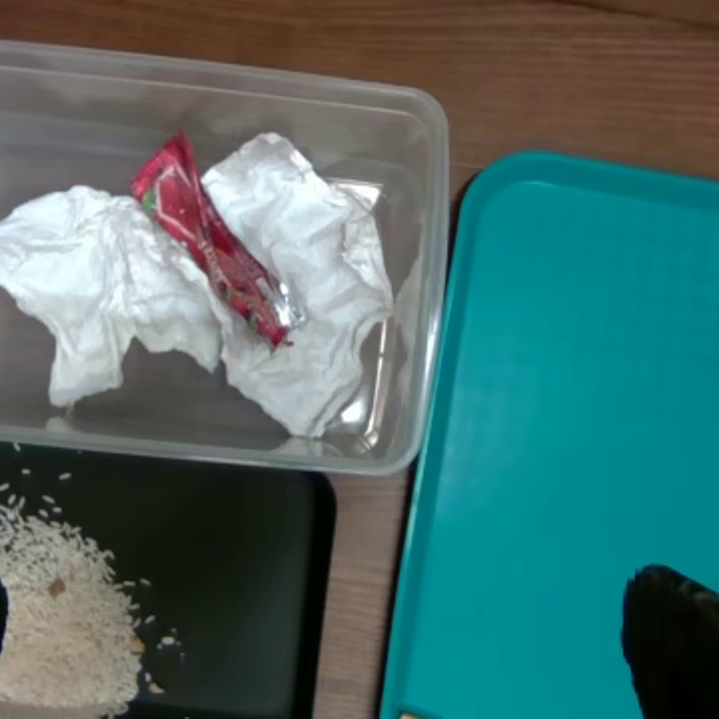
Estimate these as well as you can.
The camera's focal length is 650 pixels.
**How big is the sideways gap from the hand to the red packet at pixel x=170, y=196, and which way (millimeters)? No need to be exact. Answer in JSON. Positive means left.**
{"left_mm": 82}

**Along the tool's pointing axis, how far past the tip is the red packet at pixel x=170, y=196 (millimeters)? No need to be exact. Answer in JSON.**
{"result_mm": 296}

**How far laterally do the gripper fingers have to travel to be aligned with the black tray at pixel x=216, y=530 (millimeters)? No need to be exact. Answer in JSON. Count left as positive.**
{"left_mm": 61}

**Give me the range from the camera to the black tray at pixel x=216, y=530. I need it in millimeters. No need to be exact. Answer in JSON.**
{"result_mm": 392}

